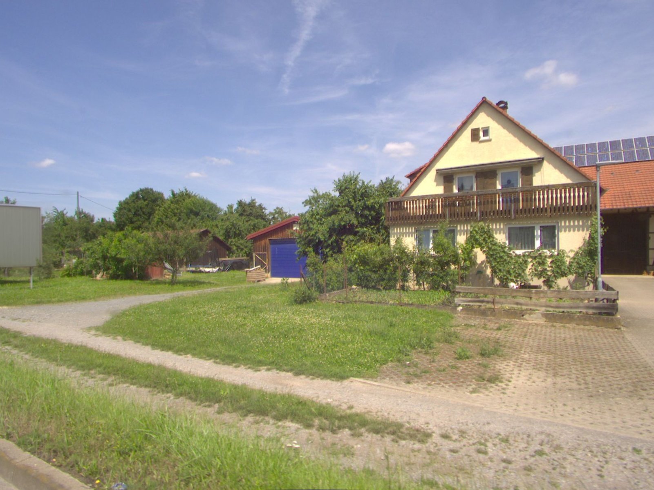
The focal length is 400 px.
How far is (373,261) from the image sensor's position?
19814mm

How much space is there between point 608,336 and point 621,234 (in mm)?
24659

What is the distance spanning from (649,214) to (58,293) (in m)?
36.9

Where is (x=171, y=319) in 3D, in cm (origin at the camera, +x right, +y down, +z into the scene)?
(-424, 195, 1077)

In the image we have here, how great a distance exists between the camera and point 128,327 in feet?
32.7

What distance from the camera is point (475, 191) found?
20994 millimetres

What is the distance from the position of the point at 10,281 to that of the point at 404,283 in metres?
24.5

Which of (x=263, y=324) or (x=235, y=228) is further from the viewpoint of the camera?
(x=235, y=228)

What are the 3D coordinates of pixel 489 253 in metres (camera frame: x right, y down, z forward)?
(7.05, 0.38, 17.68)

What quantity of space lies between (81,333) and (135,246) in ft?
52.0

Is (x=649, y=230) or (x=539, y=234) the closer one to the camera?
(x=539, y=234)

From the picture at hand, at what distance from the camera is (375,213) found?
24.5 m

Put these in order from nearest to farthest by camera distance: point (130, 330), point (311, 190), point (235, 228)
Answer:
point (130, 330) → point (235, 228) → point (311, 190)

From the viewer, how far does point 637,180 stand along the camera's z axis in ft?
97.2

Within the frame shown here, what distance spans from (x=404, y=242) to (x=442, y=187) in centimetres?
375

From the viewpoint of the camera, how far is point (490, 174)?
20550 millimetres

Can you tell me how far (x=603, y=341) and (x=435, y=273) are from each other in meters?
9.46

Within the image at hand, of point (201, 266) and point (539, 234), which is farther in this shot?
point (201, 266)

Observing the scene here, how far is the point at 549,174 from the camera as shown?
19361mm

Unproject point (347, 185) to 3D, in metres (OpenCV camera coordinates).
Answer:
(1.35, -3.73, 26.55)

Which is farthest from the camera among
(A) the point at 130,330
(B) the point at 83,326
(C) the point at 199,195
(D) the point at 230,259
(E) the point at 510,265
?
(C) the point at 199,195

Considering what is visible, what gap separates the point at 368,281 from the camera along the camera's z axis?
65.7 ft

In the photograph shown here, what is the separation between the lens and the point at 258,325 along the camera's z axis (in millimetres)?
9870
